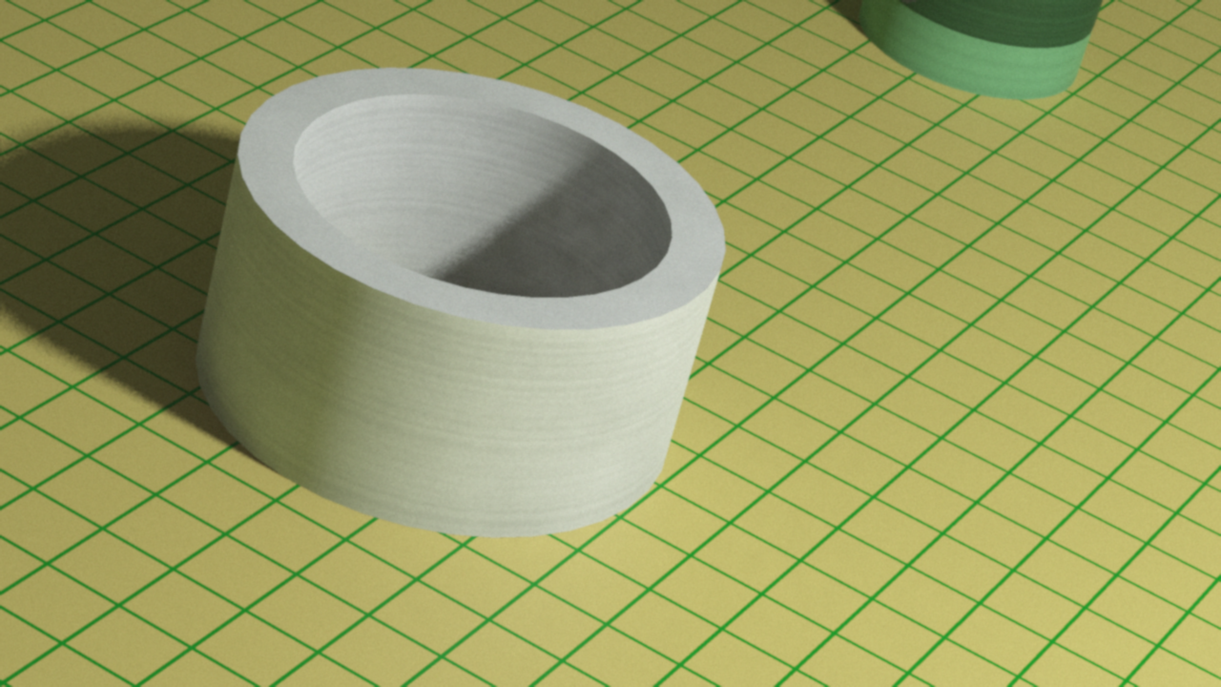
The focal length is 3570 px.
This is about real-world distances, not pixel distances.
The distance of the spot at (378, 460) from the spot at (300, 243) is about four centimetres.
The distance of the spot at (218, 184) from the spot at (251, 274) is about ten centimetres.
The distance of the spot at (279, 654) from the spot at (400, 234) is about thirteen centimetres.
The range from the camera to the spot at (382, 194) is seventy-four centimetres.
